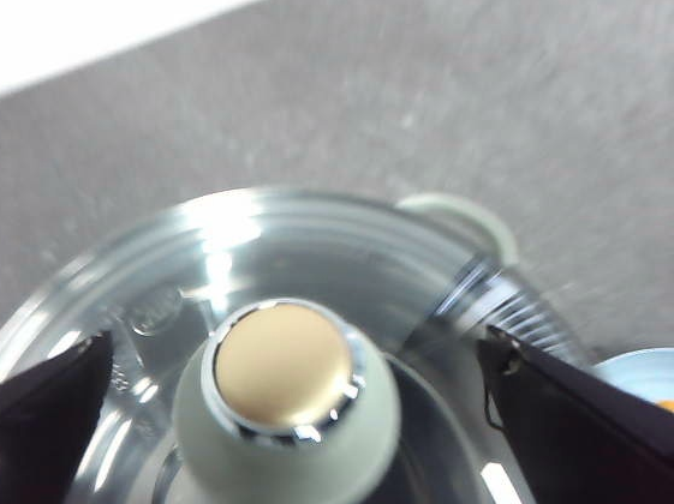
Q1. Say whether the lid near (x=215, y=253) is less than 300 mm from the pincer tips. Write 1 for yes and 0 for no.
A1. 1

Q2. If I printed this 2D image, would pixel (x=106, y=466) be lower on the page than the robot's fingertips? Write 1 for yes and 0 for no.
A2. 1

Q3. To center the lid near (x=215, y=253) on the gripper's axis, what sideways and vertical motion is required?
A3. left by 38 mm, down by 25 mm

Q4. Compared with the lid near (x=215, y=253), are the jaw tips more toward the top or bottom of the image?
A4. bottom

